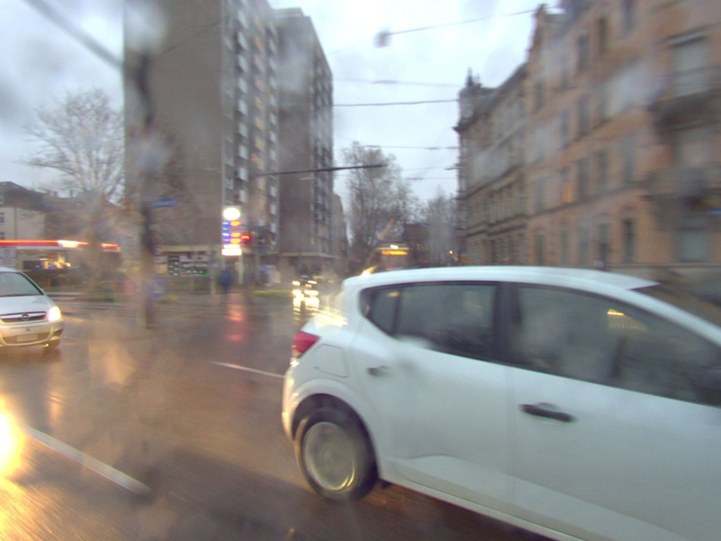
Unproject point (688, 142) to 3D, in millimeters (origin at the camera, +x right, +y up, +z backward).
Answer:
(12995, 4977, -21035)

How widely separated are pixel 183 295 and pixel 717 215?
1954 cm

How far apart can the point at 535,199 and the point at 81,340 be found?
31.4 m

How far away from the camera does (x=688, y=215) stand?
21057 mm

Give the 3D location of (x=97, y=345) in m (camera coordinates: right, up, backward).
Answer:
(-6.03, -1.68, -10.93)

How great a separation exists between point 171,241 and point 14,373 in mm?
4440

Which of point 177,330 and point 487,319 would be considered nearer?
point 487,319

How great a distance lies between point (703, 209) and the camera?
20.6 m

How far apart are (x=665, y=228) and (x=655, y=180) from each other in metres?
2.01

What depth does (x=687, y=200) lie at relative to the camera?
20.8m

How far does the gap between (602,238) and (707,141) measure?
23.3 feet

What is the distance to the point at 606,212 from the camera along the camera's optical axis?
25783 millimetres

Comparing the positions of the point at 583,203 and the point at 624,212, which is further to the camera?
the point at 583,203

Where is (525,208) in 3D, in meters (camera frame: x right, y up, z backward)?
(12.03, 4.43, -37.66)

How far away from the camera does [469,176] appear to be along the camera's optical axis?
56431 mm

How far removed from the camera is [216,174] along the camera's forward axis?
5684 centimetres

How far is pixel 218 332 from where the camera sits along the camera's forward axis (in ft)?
38.9

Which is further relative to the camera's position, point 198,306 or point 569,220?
point 569,220

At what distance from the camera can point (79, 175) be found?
3692cm

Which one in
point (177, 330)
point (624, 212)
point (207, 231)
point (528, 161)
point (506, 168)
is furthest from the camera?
point (207, 231)

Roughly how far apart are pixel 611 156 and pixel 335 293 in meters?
25.4

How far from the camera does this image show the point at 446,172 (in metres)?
38.7

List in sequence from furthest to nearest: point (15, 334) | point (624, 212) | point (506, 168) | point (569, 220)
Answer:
1. point (506, 168)
2. point (569, 220)
3. point (624, 212)
4. point (15, 334)
